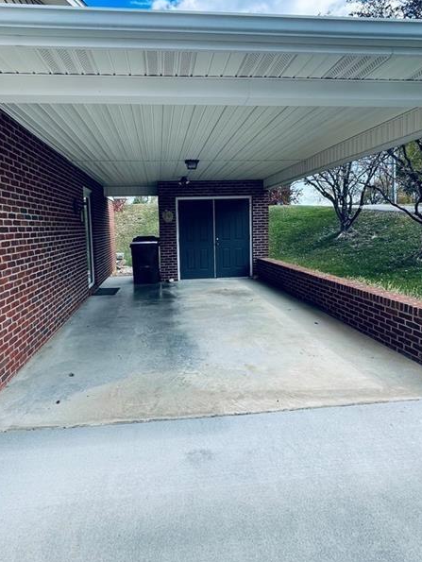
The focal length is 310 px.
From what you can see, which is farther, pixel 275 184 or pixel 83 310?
pixel 275 184

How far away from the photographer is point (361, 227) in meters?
12.5

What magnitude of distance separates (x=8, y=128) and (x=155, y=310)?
3335mm

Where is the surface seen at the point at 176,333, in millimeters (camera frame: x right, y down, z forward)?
(-467, 679, 4124)

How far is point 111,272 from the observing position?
34.0 ft

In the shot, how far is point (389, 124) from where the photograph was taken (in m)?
3.65

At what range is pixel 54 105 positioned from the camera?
110 inches

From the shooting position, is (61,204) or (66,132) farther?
(61,204)

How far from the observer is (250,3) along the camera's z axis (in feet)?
18.6

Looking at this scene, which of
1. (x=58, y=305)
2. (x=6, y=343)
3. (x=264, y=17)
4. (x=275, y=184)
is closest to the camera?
(x=264, y=17)

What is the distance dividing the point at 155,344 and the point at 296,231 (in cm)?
1194

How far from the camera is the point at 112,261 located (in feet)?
35.5

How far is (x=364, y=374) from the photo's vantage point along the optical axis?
3.00m

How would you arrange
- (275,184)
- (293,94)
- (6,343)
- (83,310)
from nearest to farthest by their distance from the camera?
(293,94) → (6,343) → (83,310) → (275,184)

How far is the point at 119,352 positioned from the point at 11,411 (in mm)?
1243

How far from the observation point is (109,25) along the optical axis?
1.52 meters

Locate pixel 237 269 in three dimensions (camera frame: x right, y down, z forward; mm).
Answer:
(683, -324, 8355)

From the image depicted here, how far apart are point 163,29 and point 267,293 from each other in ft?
17.5

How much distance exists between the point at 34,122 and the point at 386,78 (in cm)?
336

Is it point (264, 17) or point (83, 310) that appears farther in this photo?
point (83, 310)

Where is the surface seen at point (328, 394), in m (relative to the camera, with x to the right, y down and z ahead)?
(0.94, 0.91, 2.68)

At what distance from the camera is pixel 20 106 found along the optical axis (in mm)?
2776

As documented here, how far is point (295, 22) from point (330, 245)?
10781 millimetres
